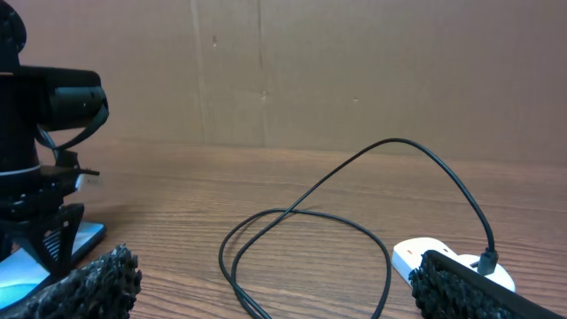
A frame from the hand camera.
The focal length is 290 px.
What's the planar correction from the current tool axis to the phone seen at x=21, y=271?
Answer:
Move 28.8 centimeters left and 17.4 centimeters down.
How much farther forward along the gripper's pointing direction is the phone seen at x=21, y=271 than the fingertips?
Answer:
16.2 centimeters from the fingertips.
